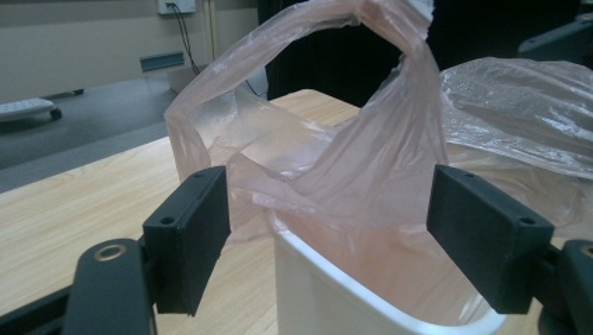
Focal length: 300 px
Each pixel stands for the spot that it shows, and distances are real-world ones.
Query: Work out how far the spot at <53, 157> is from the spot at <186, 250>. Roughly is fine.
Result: 1.7m.
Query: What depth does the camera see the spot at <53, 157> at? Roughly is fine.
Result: 1.4m.
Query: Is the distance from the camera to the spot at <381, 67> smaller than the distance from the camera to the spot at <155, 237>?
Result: No.
